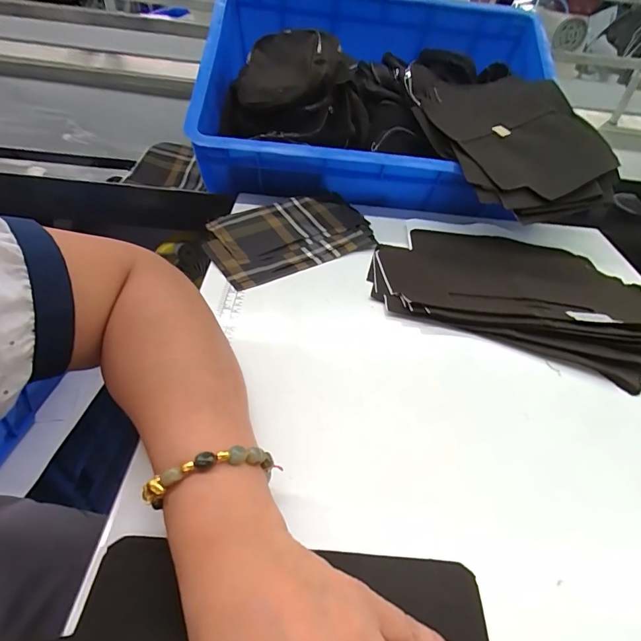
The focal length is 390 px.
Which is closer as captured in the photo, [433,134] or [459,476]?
[459,476]

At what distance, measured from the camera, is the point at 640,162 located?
802mm

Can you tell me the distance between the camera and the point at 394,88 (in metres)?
0.636

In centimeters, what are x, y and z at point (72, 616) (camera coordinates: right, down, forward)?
(-13.1, 15.6, 20.5)

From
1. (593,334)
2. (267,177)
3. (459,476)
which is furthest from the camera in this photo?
(267,177)

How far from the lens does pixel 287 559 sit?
0.195 metres

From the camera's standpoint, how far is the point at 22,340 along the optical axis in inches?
8.79

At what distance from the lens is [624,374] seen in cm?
36.9

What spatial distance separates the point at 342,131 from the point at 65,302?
1.570 feet

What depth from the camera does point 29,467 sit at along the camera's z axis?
0.612 metres

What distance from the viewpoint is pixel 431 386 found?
1.273 feet

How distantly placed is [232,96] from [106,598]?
2.128 ft

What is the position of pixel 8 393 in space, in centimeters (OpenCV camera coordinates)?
(-18.2, 4.3, 22.8)

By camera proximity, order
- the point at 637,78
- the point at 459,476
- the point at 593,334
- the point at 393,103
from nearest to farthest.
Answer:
1. the point at 459,476
2. the point at 593,334
3. the point at 393,103
4. the point at 637,78

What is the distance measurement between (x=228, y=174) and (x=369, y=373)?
1.217ft

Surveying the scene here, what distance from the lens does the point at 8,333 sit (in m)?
0.211

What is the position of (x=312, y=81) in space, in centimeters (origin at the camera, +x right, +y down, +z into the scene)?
(-1.2, -33.4, 54.5)

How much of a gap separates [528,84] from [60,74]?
2.950 feet

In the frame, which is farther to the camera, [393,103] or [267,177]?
[393,103]

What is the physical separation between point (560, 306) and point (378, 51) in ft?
2.103

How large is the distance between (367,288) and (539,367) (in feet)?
0.612

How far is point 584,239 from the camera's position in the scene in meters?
0.566
